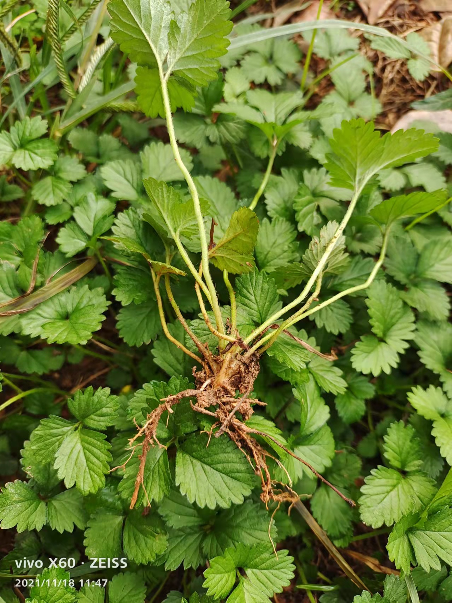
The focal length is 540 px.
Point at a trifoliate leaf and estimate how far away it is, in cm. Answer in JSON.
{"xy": [372, 152], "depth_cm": 16.8}
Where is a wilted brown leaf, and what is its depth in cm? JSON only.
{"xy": [371, 562], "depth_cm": 19.3}
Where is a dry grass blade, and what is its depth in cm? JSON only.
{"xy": [328, 544], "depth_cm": 18.8}
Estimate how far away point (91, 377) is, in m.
0.218
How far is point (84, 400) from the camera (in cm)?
16.7
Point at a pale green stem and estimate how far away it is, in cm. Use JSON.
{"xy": [194, 202], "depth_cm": 16.2}
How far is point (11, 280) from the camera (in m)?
0.185
